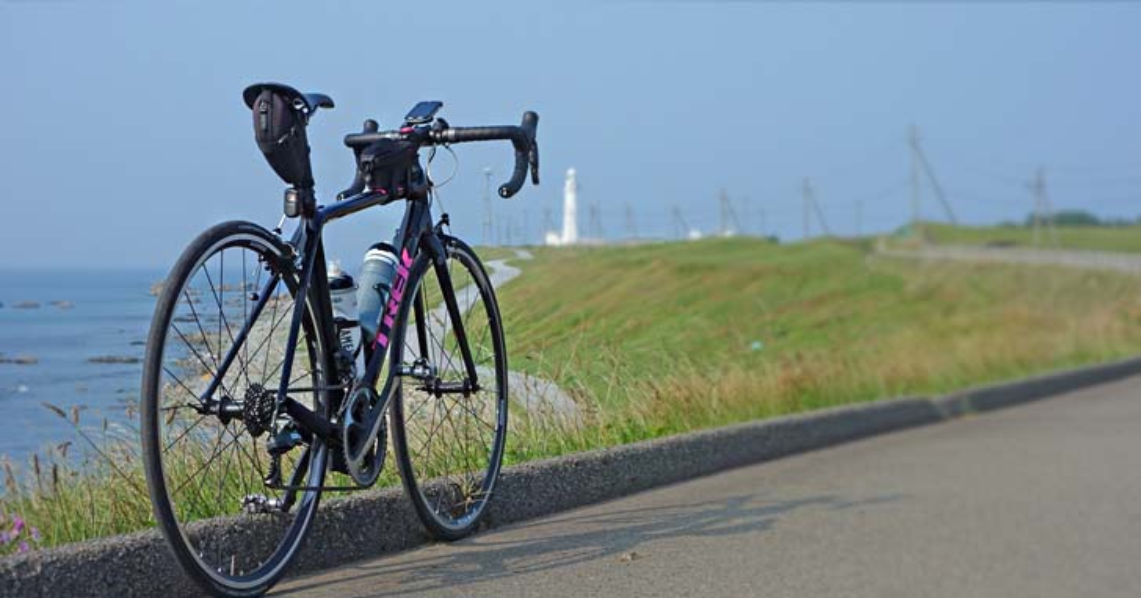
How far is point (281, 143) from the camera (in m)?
4.145
